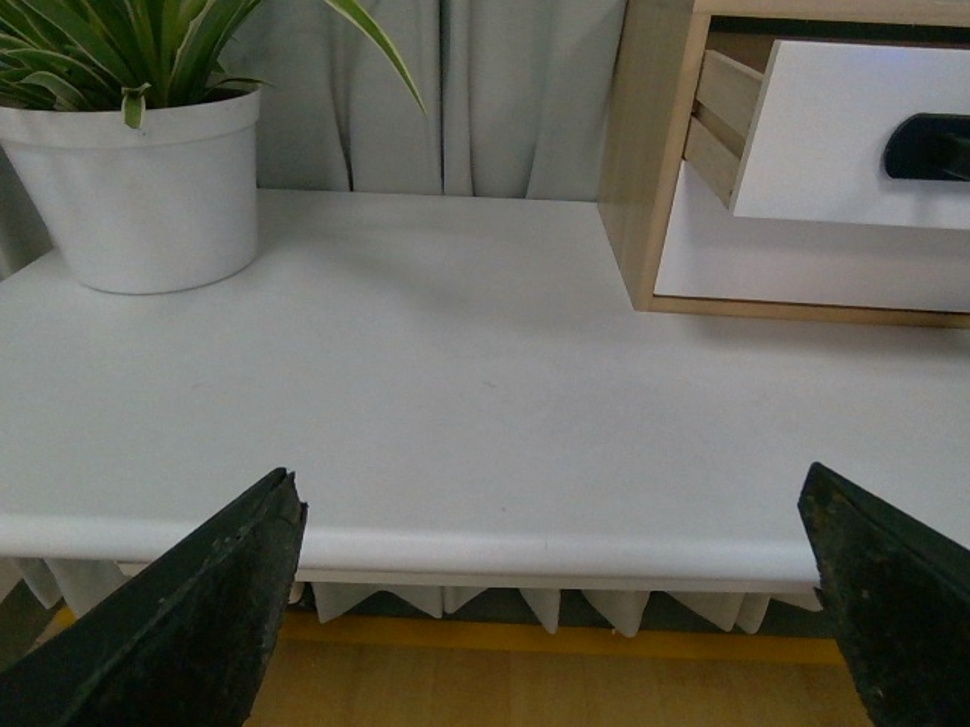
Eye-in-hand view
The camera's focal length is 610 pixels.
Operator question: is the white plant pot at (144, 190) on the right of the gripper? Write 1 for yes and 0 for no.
0

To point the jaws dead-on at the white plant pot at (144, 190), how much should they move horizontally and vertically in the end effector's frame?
left: 24.0 cm, down: 3.0 cm

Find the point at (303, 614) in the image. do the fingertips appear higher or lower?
higher

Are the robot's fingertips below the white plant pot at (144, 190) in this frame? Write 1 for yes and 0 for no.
1

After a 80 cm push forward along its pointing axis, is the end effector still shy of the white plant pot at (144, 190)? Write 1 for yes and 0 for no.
0

